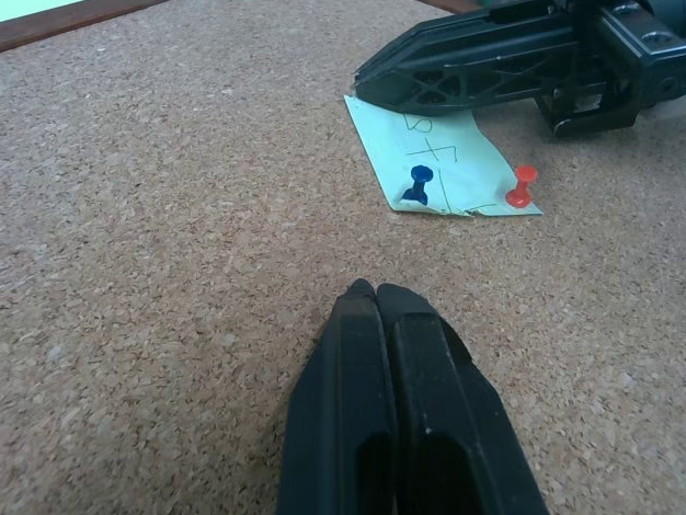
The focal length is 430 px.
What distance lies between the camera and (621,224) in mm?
143

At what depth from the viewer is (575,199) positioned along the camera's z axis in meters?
0.148

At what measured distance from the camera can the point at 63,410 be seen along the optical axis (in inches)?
3.24

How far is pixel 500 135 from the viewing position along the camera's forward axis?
6.65 inches

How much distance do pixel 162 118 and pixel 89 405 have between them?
10.1cm

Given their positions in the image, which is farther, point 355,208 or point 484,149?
point 484,149

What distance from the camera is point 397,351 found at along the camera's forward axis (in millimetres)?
70

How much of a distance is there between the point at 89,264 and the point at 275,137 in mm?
73

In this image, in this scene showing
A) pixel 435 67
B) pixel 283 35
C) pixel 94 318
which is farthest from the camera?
pixel 283 35

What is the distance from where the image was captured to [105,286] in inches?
3.99

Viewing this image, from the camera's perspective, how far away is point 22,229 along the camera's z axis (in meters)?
0.109

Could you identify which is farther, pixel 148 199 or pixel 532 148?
pixel 532 148

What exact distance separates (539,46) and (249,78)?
0.351ft

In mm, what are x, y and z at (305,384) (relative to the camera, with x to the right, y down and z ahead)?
(-6, 20, 69)

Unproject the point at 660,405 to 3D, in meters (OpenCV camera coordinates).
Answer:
(0.074, 0.035, 0.100)

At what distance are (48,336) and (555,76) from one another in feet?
0.555

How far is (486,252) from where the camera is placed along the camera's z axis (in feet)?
0.412

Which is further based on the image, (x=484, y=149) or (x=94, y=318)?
(x=484, y=149)

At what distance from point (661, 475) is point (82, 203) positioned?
0.154 metres

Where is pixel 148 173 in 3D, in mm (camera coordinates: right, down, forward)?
(-58, -25, 129)

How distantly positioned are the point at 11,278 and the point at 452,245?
11.3 centimetres

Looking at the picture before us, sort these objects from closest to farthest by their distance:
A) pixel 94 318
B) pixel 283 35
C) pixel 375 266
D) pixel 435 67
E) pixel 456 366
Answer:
1. pixel 456 366
2. pixel 94 318
3. pixel 375 266
4. pixel 435 67
5. pixel 283 35

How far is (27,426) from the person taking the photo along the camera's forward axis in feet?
0.261
